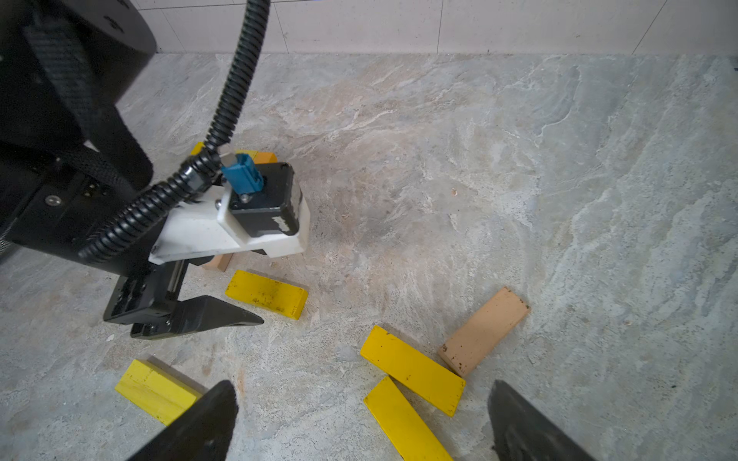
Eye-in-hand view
Operator: From the fingertips, how far forward (along the gripper axis) is the yellow bar at [252, 289] (inches)?
Robot: 6.9 in.
Operator: What's the camera depth reading for the tan block at [503, 311] (inches)?
Robot: 9.5 in.
Operator: I need to point straight at the screwed white bracket. How much left/right, how much up/down (inches)?
Robot: Left: 3.6 in / up: 1.1 in.
Operator: What is the fingertip distance to the yellow block at [429, 378] (inches)?
Robot: 6.1 in.
Operator: How far is the yellow bar at [252, 289] laterally from where the fingertips are (inches)?
Robot: Left: 4.7 in.
Operator: The gripper needs to line up with the tan block at [503, 311]; what side-to-side move does that take (inches)?
Robot: Right: 5.3 in.
